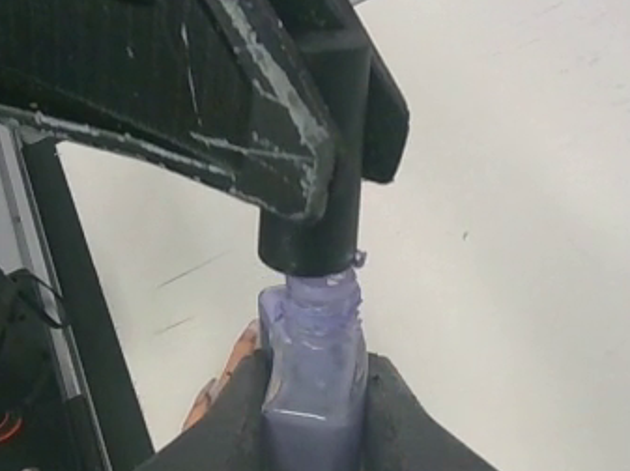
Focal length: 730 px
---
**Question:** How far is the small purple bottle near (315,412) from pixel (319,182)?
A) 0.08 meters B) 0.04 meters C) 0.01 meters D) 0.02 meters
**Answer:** B)

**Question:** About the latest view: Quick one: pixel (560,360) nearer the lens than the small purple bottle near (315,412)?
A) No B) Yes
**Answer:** A)

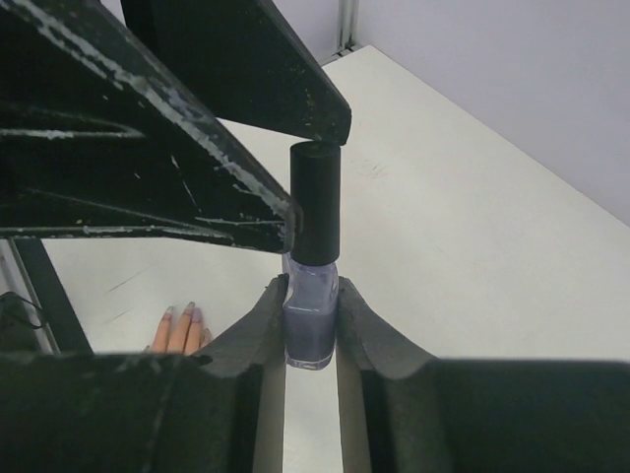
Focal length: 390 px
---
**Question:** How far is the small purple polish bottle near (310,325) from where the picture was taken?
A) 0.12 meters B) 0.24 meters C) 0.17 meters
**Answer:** A)

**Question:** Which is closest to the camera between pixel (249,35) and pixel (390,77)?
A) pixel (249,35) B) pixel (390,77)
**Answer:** A)

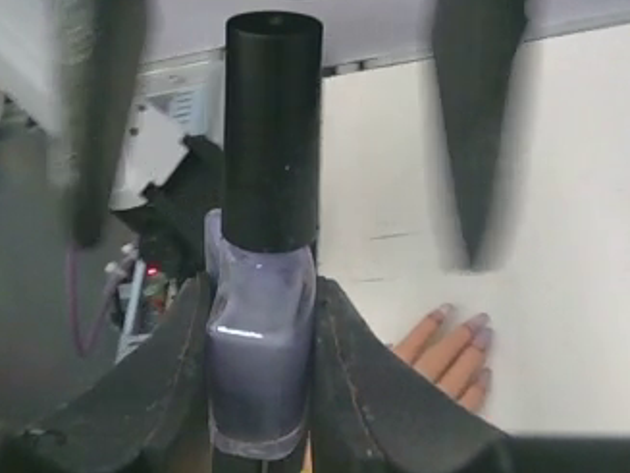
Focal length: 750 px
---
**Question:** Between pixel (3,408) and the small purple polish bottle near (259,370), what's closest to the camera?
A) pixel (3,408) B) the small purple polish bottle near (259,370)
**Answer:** B)

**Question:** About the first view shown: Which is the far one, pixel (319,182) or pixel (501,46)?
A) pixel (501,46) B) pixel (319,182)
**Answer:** A)

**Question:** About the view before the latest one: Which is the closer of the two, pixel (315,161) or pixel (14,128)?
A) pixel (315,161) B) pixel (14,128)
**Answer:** B)

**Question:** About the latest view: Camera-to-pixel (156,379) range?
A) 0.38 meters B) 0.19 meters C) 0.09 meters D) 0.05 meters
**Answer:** C)

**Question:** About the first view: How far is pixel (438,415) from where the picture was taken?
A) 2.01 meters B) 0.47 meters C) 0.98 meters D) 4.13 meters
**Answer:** B)

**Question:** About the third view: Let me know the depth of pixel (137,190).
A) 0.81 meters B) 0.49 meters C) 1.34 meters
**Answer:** B)

